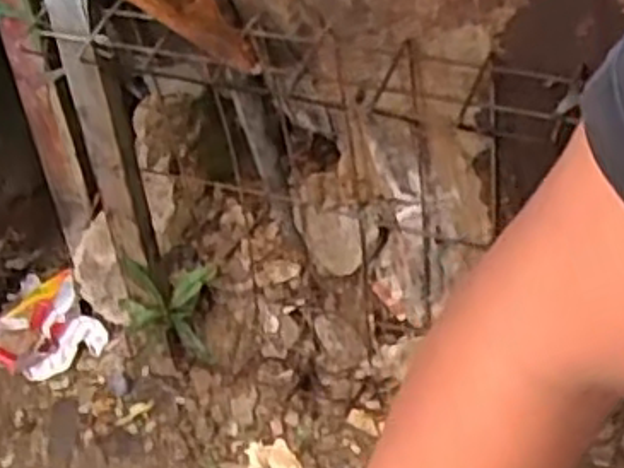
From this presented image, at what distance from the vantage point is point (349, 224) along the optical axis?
4.128 feet

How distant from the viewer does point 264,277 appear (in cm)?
138.4

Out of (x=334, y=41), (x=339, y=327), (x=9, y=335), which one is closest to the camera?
(x=334, y=41)

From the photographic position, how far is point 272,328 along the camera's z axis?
139.2 centimetres

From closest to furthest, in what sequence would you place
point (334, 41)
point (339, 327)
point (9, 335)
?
point (334, 41) → point (339, 327) → point (9, 335)

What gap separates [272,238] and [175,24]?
489 millimetres

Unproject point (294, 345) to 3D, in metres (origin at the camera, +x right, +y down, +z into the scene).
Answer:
(-0.025, 0.159, 1.388)

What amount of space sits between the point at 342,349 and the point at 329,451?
146mm

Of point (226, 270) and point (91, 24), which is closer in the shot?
point (91, 24)

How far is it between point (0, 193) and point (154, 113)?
14.02 inches

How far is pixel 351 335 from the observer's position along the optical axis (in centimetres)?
135.1

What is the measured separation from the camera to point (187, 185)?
1.471 meters

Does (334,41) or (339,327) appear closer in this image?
(334,41)

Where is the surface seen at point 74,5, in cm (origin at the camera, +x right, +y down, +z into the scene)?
(-25.8, -24.8, 104.7)

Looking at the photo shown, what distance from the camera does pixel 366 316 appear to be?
134.2cm

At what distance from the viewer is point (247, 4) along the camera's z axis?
1.039m

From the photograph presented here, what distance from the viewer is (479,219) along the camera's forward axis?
1.156 metres

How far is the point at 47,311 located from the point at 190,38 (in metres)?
0.715

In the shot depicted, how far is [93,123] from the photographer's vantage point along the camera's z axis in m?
1.169

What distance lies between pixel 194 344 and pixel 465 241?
418 millimetres

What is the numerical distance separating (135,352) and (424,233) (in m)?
0.520

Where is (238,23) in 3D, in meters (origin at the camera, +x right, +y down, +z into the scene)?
(-0.080, -0.228, 1.048)
